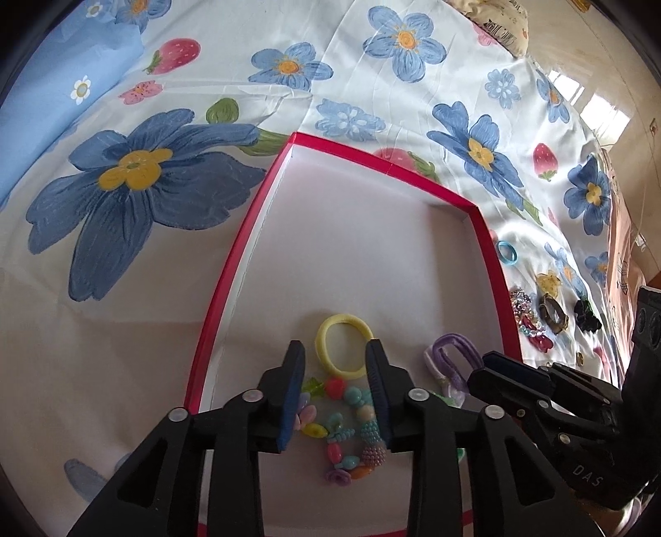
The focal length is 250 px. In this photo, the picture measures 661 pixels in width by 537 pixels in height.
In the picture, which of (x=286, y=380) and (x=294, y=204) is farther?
(x=294, y=204)

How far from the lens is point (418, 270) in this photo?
0.200 metres

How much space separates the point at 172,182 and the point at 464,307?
27.7 centimetres

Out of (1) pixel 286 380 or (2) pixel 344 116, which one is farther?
(2) pixel 344 116

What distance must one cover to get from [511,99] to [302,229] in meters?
0.643

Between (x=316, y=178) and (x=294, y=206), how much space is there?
0.043 m

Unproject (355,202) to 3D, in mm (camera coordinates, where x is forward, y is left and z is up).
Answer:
(215, -17, 70)

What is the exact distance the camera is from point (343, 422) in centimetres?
12.1

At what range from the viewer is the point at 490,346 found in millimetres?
182

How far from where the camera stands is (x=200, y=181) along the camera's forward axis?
184 millimetres

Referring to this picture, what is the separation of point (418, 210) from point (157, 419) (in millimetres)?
274

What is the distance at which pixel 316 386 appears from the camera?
129 millimetres

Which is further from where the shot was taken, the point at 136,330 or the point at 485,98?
the point at 485,98

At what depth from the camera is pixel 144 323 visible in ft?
0.392

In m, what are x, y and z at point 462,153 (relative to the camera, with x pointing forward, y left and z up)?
(0.422, -0.259, 0.264)

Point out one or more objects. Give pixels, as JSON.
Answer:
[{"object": "yellow hair tie", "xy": [344, 345]}]

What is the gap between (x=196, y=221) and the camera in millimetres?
161

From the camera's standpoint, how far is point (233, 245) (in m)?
0.126
